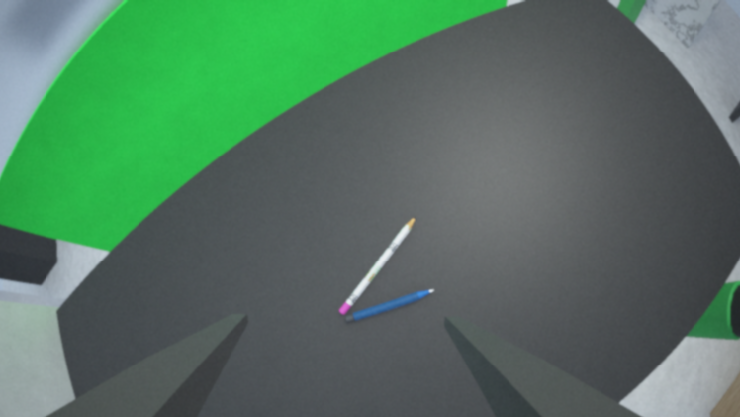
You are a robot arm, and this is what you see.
**how far ahead of the gripper tips is the pencil at (377, 267) along its axis**
200 millimetres

**Which way and how far, horizontally and vertically, to line the fingers up with the spot at (443, 237)?**
Right: 111 millimetres / up: 8 millimetres

**Would you say the pencil at (377, 267) is left or right of the gripper?**
Right

